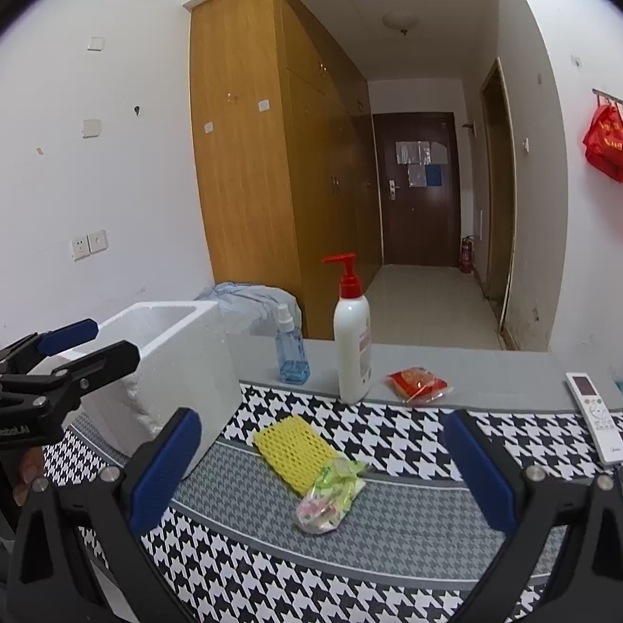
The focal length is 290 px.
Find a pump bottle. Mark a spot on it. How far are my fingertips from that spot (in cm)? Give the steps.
Where the fingertips would meet: pixel (323, 406), depth ≈ 12.9 cm
Pump bottle: pixel (352, 345), depth ≈ 36.0 cm
Ahead = object depth − fingertip depth = 36.0 − 12.9 = 23.1 cm
Right of the fingertips ≈ 3.7 cm
Down from the fingertips ≈ -1.2 cm
Straight-line distance = √(ahead² + right² + down²) = √(23.1² + 3.7² + (-1.2)²) = 23.4 cm
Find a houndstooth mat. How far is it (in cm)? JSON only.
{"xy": [529, 441], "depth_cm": 27.7}
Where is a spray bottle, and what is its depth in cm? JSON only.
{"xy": [293, 350], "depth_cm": 43.5}
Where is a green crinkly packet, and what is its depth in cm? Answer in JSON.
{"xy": [328, 494], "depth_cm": 24.1}
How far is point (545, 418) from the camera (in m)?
0.301
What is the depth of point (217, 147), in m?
1.312
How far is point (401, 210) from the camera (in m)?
3.457
